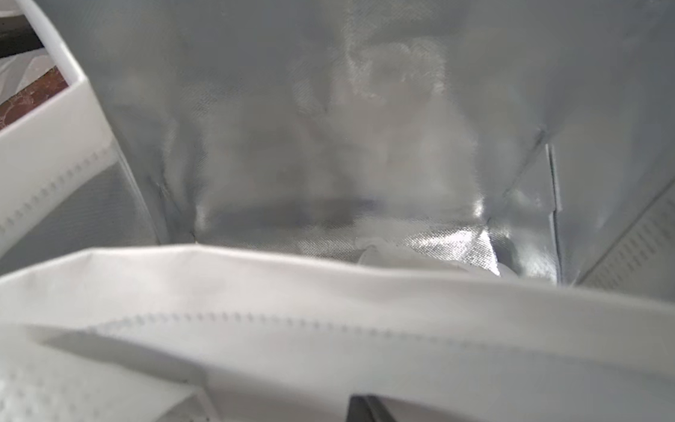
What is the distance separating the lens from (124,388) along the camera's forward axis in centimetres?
7.8

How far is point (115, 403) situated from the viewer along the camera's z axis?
7.5cm

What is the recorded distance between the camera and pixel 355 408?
0.095 m

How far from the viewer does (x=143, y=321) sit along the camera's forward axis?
77mm

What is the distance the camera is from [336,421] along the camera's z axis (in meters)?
0.113
